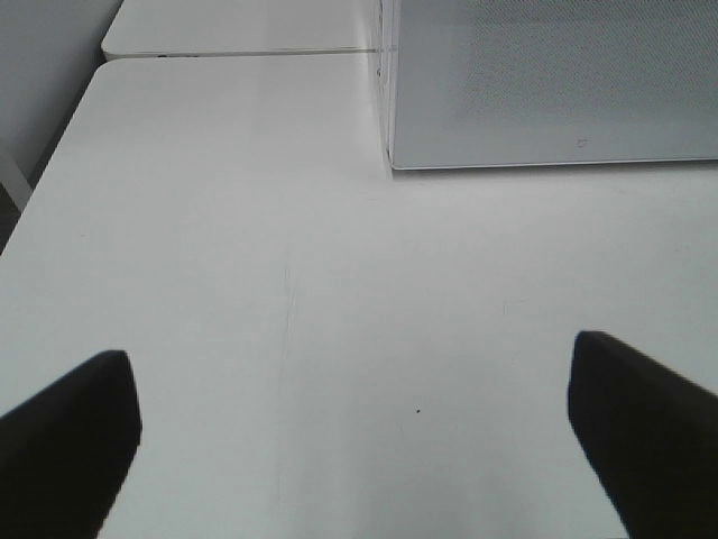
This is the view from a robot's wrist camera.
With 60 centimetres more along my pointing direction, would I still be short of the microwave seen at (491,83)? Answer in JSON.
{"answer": false}
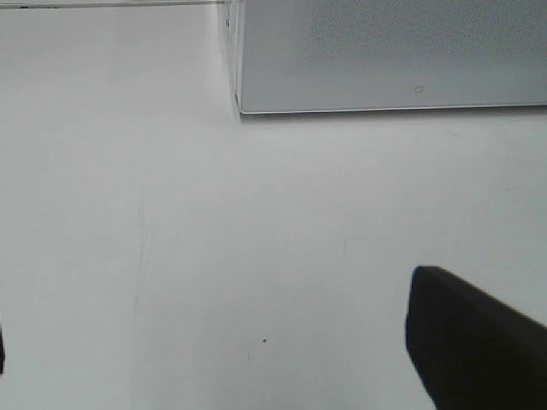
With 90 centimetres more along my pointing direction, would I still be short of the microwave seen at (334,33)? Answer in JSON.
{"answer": false}
